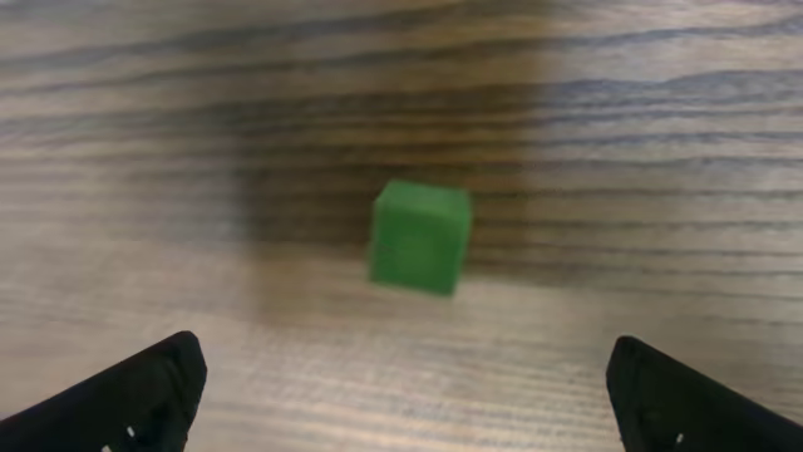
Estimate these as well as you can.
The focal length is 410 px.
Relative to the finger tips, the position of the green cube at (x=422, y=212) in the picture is higher.
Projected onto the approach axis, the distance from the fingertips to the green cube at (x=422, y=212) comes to 2.7 centimeters.
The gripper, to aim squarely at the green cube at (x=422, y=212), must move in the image up.
